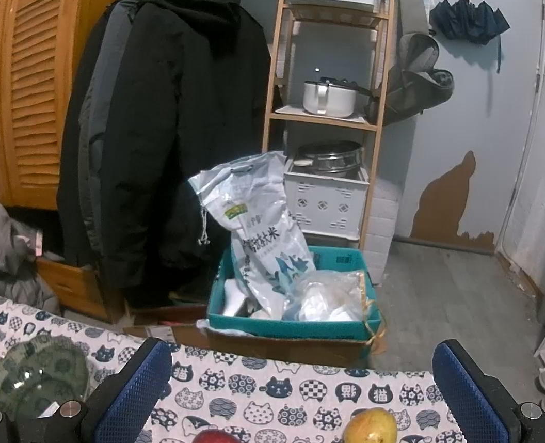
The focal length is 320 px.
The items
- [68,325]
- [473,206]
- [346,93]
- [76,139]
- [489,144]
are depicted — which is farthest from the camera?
[473,206]

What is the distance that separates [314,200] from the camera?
2.693 feet

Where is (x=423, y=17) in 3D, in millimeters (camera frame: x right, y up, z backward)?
(399, 588, -688)

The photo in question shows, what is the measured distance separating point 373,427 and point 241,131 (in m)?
0.706

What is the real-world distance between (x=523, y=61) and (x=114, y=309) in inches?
86.36

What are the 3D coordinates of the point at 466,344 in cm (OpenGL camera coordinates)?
(72.9, -45.4, -97.3)

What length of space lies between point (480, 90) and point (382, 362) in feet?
4.549

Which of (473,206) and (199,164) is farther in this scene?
(473,206)

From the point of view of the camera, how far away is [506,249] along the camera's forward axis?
150.4 centimetres

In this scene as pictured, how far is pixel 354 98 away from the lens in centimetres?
81.1

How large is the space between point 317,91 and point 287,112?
9.8 centimetres

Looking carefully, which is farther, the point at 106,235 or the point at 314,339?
the point at 106,235

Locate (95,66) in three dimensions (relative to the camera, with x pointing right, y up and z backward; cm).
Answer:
(-43.7, 38.4, -62.5)

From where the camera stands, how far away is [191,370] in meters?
0.443

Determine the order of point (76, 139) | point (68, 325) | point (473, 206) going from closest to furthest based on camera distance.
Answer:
1. point (68, 325)
2. point (76, 139)
3. point (473, 206)

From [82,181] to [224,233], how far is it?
0.382 meters

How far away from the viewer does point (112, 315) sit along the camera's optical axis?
0.985 meters

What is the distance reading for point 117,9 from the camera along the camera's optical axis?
0.595m

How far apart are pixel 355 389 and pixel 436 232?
147.6cm

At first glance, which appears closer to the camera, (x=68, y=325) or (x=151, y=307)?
(x=68, y=325)

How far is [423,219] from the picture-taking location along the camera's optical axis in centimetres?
161.9

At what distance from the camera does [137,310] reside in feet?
3.054

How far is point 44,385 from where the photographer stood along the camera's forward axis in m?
0.385
